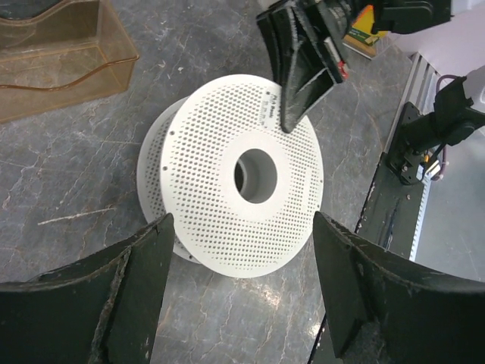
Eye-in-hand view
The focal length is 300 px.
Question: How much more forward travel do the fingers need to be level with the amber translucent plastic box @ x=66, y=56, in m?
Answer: 0.250 m.

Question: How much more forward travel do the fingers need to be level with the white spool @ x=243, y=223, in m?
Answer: 0.072 m.

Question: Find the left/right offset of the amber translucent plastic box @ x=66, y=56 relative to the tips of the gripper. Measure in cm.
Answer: 20.5 cm to the left.

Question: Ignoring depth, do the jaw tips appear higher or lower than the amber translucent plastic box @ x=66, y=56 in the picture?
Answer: Lower.

